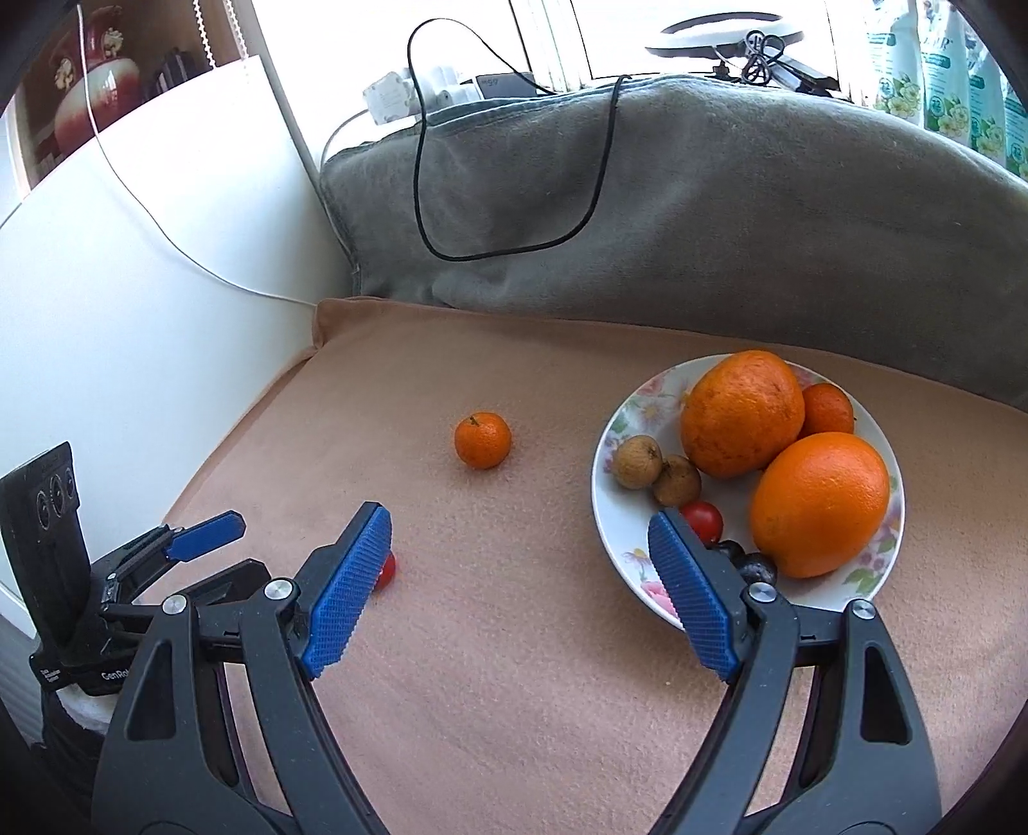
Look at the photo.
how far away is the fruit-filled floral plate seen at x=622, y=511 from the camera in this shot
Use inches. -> 7.3 in.
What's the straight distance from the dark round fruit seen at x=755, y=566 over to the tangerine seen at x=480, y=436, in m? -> 0.172 m.
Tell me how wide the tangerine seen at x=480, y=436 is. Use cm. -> 3.6 cm.
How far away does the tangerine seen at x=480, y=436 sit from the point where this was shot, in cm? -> 24.4 cm.
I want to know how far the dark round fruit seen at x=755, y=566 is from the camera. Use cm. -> 13.5 cm.
